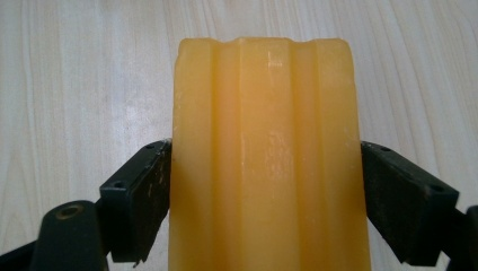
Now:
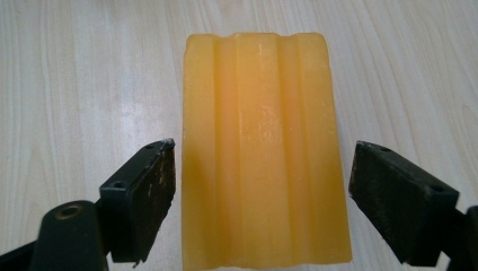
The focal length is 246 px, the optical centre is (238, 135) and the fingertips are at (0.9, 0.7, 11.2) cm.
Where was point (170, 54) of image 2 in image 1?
[167, 51]
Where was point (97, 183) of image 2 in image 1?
[82, 194]
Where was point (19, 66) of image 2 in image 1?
out of view
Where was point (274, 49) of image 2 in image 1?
[286, 58]
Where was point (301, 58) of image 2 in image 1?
[319, 70]
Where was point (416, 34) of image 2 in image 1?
[446, 36]
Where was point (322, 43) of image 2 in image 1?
[346, 52]
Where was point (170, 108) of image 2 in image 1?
[165, 113]
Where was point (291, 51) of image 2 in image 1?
[307, 61]
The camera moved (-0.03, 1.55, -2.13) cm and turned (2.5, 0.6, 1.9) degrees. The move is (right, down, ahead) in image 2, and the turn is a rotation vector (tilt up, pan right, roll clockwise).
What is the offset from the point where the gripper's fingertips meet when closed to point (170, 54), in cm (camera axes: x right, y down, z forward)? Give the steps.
Same point in image 1: (167, 51)
Lens distortion: small
Without the rotation = (167, 51) rotated by (-2.5, -0.6, -1.9) degrees = (163, 65)
Parallax in y = 65 - 54 = 11 px
Pixels from centre = 65 - 135 = -70 px
Depth = (focal length × move down - pixels from centre × move ahead) / parallax = (246 × 1.55 - (-70) × (-2.13)) / 11 = (381.3 - 149.1) / 11 = 232.2 / 11 = 21.1 cm
Right of the camera = (x - centre x) × depth / focal length = (170 - 238) × 21.1 / 246 = -5.8 cm
Down from the camera = (y - centre y) × depth / focal length = (54 - 135) × 21.1 / 246 = -6.9 cm
From the fingertips = (right, down, depth) - fingertips = (-5.8, -6.9, 21.1) - (0.9, 0.7, 11.2) = (-6.7, -7.6, 9.9) cm
Would the fingertips close on that exact spot? no
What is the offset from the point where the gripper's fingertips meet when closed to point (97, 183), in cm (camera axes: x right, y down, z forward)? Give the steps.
Same point in image 1: (82, 194)
Lens distortion: small
Without the rotation = (82, 194) rotated by (-2.5, -0.6, -1.9) degrees = (79, 211)
Parallax in y = 211 - 183 = 28 px
Pixels from centre = 211 - 135 = 76 px
Depth = (focal length × move down - pixels from centre × move ahead) / parallax = (246 × 1.55 - 76 × (-2.13)) / 28 = (381.3 - (-161.88)) / 28 = 543.18 / 28 = 19.4 cm
Right of the camera = (x - centre x) × depth / focal length = (97 - 238) × 19.4 / 246 = -11.1 cm
Down from the camera = (y - centre y) × depth / focal length = (183 - 135) × 19.4 / 246 = 3.8 cm
From the fingertips = (right, down, depth) - fingertips = (-11.1, 3.8, 19.4) - (0.9, 0.7, 11.2) = (-12.0, 3.1, 8.2) cm
Would the fingertips close on that exact spot? no
